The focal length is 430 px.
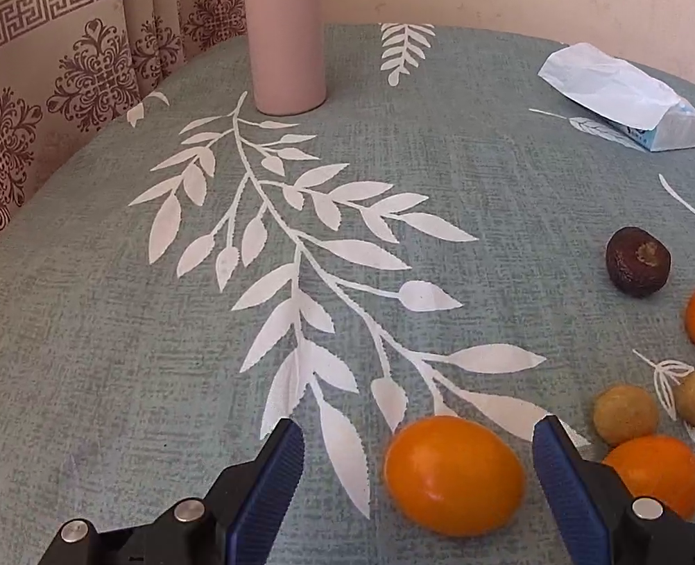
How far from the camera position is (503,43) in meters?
0.430

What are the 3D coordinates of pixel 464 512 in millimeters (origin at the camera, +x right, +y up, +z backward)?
(31, -64, -104)

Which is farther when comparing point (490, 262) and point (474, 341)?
point (490, 262)

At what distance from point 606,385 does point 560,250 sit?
0.087m

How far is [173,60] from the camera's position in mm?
500

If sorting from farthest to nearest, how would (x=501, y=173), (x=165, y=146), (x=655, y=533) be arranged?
1. (x=165, y=146)
2. (x=501, y=173)
3. (x=655, y=533)

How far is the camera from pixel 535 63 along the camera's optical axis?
1.336ft

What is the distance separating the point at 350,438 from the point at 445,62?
40.5cm

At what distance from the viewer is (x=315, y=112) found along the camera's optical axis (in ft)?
1.110

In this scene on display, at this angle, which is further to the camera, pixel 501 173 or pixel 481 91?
pixel 481 91

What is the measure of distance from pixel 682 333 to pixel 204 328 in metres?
0.238

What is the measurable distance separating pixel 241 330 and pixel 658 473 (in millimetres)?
174

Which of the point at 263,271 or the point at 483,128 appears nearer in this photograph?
the point at 263,271

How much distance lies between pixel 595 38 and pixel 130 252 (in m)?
1.190

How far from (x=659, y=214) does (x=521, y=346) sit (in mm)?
173

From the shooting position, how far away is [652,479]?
9.9cm

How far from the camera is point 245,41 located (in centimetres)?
48.0

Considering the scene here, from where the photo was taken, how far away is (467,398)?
15.7 centimetres

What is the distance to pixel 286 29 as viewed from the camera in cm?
29.5

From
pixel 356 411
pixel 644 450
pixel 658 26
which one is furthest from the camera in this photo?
pixel 658 26

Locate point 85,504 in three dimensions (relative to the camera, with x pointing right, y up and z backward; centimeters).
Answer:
(-10.5, -8.0, -12.5)

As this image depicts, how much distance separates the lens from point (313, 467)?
0.462 feet

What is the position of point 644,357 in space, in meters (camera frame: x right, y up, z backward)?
(0.138, -0.034, -0.163)
